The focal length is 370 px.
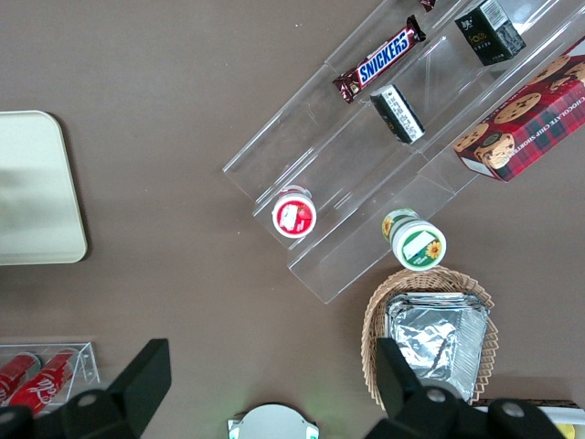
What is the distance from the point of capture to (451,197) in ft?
1.557

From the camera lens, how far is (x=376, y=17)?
52.8 centimetres

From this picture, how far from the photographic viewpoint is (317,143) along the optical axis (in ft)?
1.887

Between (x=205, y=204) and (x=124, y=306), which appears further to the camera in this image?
(x=124, y=306)

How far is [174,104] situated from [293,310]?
402 millimetres

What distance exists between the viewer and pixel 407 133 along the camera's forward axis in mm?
434

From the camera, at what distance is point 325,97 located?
21.92 inches

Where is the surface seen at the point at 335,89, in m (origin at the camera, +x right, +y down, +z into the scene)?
(0.057, -0.194, 0.552)

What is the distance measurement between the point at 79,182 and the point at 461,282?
65.1cm

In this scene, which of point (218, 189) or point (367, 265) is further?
point (218, 189)

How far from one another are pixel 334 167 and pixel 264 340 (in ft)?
1.132

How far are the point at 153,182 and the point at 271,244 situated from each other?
0.221 meters

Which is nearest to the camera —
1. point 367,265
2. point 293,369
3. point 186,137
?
point 367,265

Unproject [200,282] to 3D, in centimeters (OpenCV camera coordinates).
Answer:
(-17.3, 11.6, 64.5)

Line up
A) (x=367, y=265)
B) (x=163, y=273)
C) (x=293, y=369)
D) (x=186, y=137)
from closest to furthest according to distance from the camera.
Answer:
(x=367, y=265) < (x=186, y=137) < (x=163, y=273) < (x=293, y=369)

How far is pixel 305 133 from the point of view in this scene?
0.571 meters

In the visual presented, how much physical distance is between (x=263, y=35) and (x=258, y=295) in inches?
16.76

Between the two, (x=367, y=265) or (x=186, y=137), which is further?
(x=186, y=137)

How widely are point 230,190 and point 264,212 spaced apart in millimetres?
68

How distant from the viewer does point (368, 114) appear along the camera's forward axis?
56.2cm

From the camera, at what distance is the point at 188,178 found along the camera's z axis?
594mm

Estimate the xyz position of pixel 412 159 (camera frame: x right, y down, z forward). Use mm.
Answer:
(169, -84, 535)

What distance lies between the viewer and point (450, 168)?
1.551 feet
